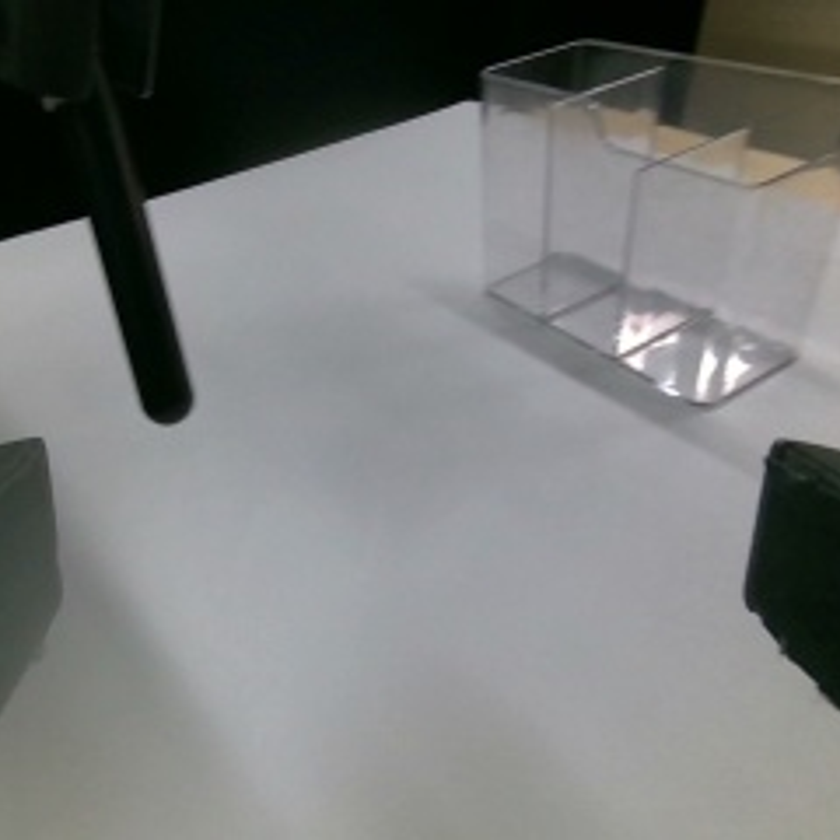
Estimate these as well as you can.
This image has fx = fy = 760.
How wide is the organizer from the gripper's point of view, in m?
0.130 m, roughly.

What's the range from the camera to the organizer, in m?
0.247 m.

